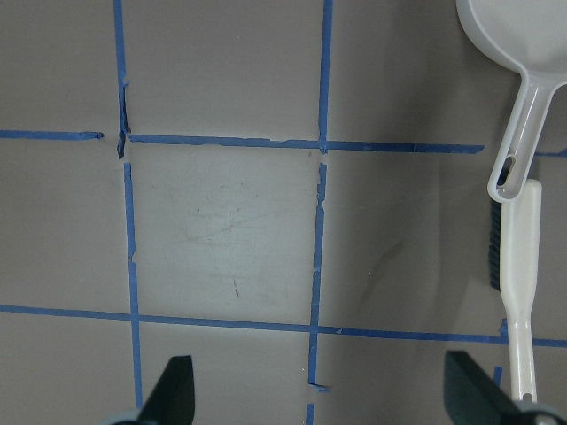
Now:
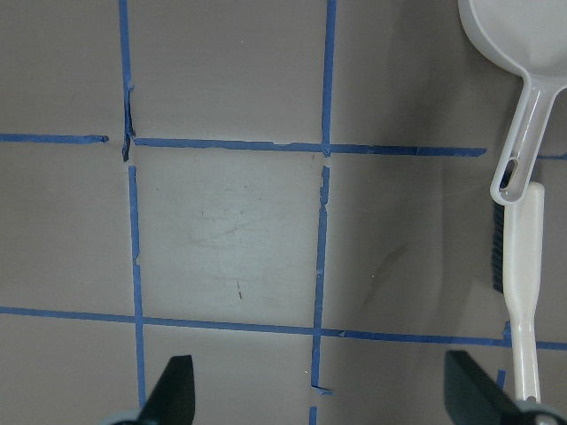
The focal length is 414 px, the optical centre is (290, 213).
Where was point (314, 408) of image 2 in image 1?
[312, 406]
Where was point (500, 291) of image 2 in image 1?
[496, 288]
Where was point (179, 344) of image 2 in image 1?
[176, 342]
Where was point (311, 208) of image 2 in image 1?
[308, 205]
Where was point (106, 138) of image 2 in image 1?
[101, 135]
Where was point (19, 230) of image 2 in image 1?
[14, 228]
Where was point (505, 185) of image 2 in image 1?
[502, 182]
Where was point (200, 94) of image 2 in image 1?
[196, 90]
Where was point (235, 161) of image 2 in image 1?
[231, 158]
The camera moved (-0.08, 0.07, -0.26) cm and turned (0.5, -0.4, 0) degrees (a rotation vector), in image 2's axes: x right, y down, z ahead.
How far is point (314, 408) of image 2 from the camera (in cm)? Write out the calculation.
Match in image 1: (312, 406)
Lens distortion: small
With the camera's turn undone = (312, 406) rotated by (-0.5, 0.4, 0) degrees = (315, 410)
Parallax in y = 410 - 408 = 2 px, too small to triangulate
Estimated depth: about 56.5 cm
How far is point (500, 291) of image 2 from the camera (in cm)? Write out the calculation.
Match in image 1: (496, 288)
Lens distortion: small
With the camera's turn undone = (496, 288) rotated by (-0.5, 0.4, 0) degrees = (500, 292)
Parallax in y = 292 - 291 = 1 px, too small to triangulate
Estimated depth: about 50.1 cm
